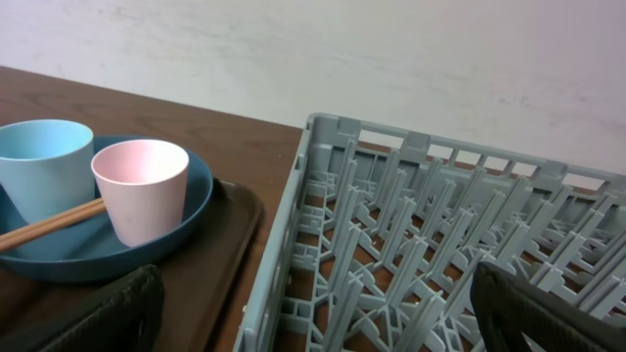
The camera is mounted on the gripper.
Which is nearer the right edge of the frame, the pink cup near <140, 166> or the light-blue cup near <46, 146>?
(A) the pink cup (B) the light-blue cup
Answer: A
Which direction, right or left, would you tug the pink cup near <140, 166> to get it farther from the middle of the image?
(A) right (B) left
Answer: B
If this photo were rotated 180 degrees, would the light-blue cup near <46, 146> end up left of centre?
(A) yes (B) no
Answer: B
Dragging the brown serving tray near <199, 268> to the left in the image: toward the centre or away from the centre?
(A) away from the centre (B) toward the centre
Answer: A
